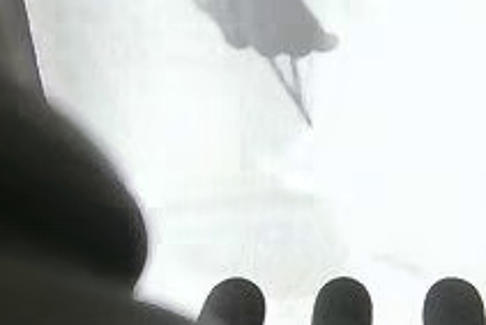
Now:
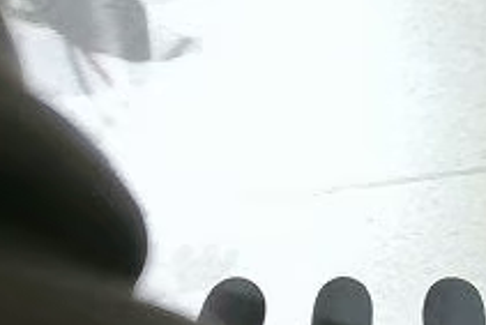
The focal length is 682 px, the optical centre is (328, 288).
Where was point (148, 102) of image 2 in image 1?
[355, 85]
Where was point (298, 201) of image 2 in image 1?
out of view
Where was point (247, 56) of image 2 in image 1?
[455, 42]
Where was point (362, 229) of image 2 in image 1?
out of view
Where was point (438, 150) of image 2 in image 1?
out of view
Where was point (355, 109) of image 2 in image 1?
out of view
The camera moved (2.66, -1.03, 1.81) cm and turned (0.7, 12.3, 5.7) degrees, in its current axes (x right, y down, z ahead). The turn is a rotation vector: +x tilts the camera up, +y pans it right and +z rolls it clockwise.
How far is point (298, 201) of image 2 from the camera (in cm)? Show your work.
Match in image 1: out of view, so can't triangulate
Depth by eye ≈ 57.1 cm
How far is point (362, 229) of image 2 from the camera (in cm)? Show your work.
Match in image 1: out of view, so can't triangulate
Depth by eye ≈ 58.4 cm
